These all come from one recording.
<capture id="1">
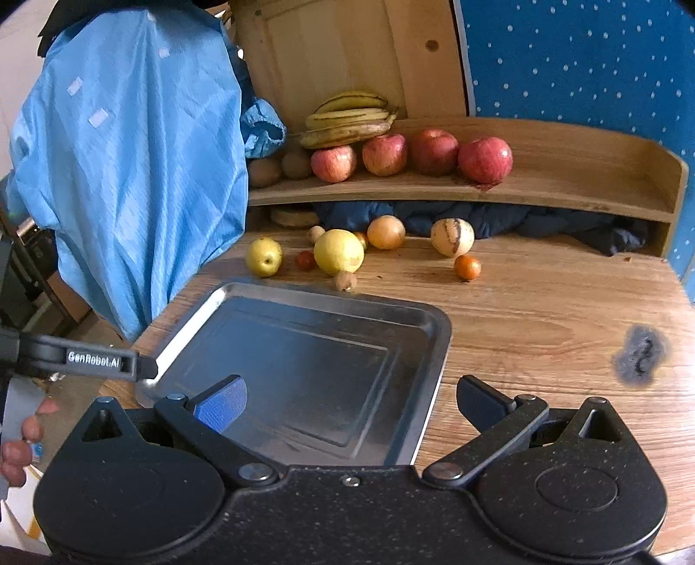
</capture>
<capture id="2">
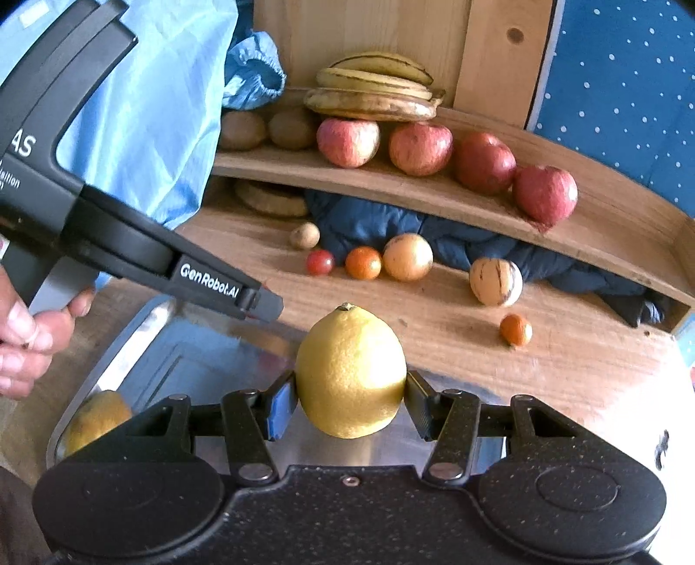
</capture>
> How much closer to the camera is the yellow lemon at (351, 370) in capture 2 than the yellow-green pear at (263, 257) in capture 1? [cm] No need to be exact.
28
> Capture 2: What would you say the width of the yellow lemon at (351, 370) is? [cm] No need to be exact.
5
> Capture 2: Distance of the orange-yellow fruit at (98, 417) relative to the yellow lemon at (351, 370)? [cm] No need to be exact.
15
